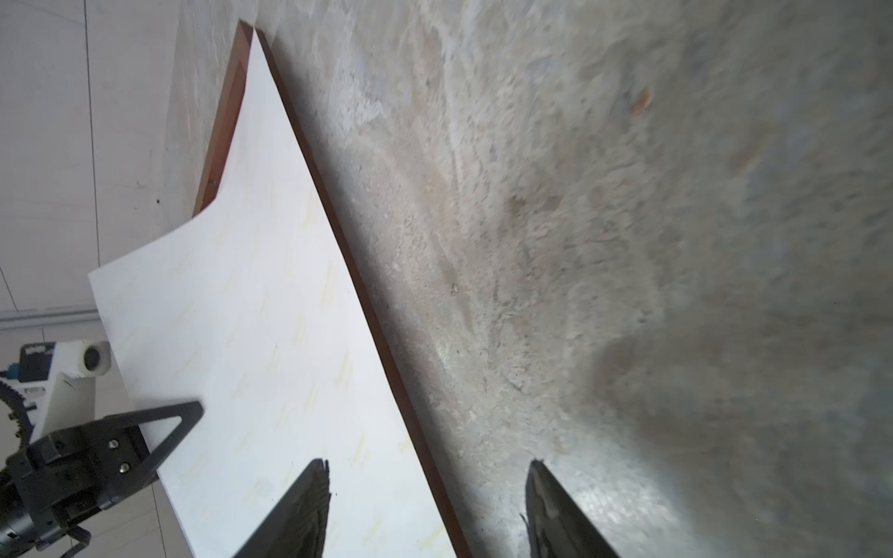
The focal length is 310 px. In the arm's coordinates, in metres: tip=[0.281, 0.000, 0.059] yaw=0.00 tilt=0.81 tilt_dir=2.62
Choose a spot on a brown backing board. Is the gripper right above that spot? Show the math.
Brown backing board: pixel (237, 70)
Where the gripper would land: (504, 422)
Offset right in the picture ≈ -0.210 m
Offset up in the picture ≈ 0.195 m
Picture right, in the arm's axes = (cos(yaw), sin(yaw)) = (cos(0.00), sin(0.00)) = (1.000, 0.000)
Picture up, in the arm's axes = (-sin(yaw), cos(yaw)) = (0.000, 1.000)
Move = offset right × picture right + offset up × picture up = -0.210 × (1.000, 0.000) + 0.195 × (0.000, 1.000) = (-0.210, 0.195) m
Target = tip + move = (0.281, 0.000) + (-0.210, 0.195) = (0.071, 0.195) m
Length of the move = √((-0.210)² + 0.195²) = 0.287 m
Lined up (within 0.02 m)? 0.287 ≥ 0.02, so no
